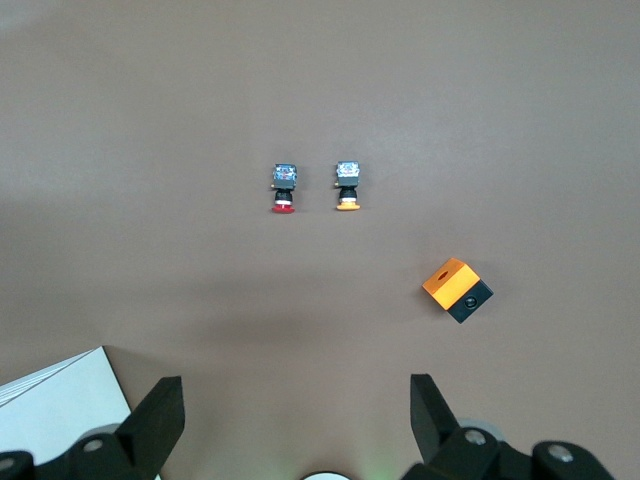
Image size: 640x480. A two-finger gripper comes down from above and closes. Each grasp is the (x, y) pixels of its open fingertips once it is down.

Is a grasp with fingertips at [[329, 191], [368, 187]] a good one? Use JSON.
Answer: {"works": true}

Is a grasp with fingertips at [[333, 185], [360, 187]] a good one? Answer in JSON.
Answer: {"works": true}

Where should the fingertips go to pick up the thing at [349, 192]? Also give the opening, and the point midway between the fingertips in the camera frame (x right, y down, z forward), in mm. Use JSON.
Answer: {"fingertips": [[332, 186], [363, 185]], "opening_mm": 52, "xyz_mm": [42, -93, 649]}

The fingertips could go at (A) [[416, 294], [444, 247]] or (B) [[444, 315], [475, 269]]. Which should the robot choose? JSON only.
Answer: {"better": "B", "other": "slips"}

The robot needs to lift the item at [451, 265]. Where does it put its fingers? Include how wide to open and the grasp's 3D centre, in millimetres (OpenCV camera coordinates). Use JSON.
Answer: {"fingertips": [[436, 308], [478, 271]], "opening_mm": 89, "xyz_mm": [218, 78, 623]}

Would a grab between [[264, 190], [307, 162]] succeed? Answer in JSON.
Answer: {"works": true}

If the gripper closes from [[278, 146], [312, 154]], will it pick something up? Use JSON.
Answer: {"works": false, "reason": "misses"}

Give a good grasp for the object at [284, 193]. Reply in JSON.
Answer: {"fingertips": [[270, 187], [301, 189]]}

